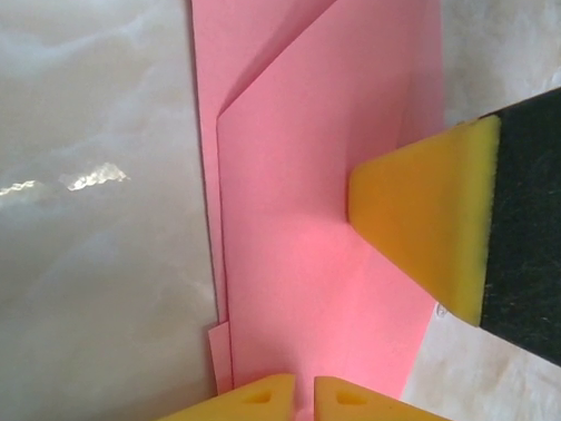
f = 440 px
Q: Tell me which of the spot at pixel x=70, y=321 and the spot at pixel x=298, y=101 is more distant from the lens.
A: spot at pixel x=298, y=101
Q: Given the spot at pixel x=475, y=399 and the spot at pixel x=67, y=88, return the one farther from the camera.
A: spot at pixel x=475, y=399
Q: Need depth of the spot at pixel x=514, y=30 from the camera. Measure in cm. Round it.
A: 18
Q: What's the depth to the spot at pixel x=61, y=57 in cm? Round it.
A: 7
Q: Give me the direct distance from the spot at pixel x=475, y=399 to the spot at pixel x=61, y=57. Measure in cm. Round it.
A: 18
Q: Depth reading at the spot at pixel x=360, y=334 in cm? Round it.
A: 12
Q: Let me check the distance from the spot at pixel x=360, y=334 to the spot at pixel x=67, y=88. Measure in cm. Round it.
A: 9
